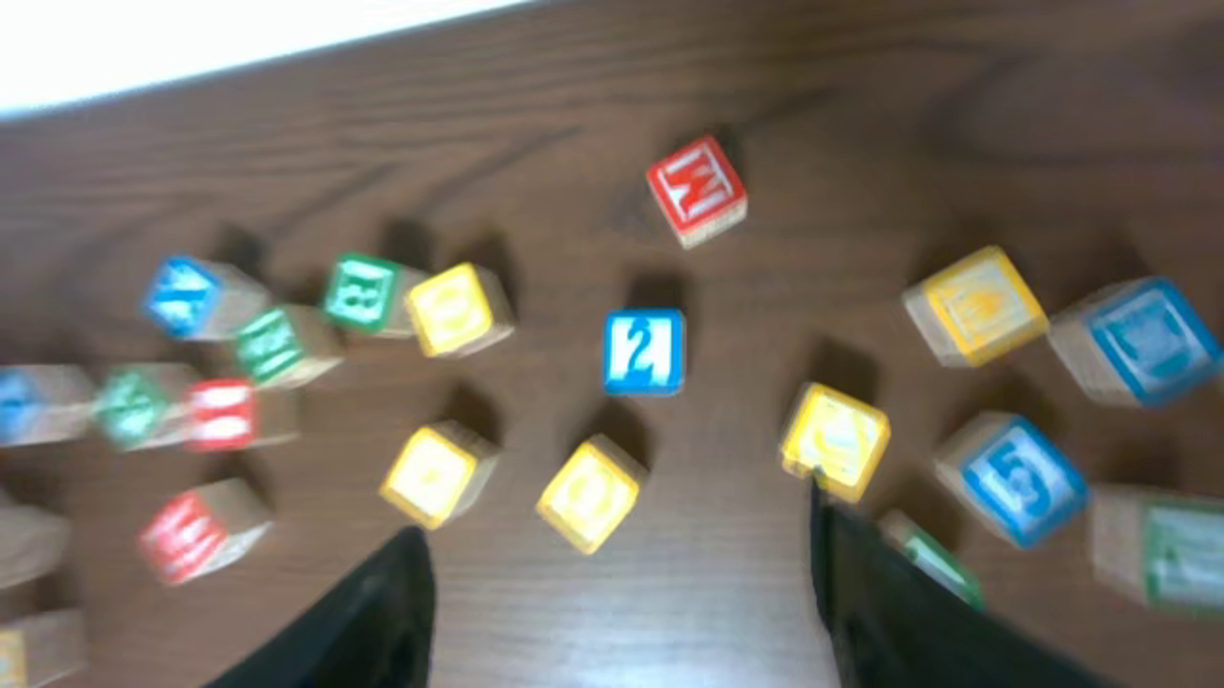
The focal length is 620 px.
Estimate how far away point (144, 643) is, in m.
0.32
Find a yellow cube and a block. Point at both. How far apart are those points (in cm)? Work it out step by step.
Yellow cube: at (834, 440), depth ≈ 22.9 cm
Block: at (695, 180), depth ≈ 24.3 cm
Gap across the image ≈ 11.1 cm
Depth gap = 24.3 − 22.9 = 1.4 cm
Distance = √(gap across the image² + depth gap²) = √(11.1² + 1.4²) = 11.2 cm
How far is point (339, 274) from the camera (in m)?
0.27
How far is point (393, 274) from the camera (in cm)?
26.9
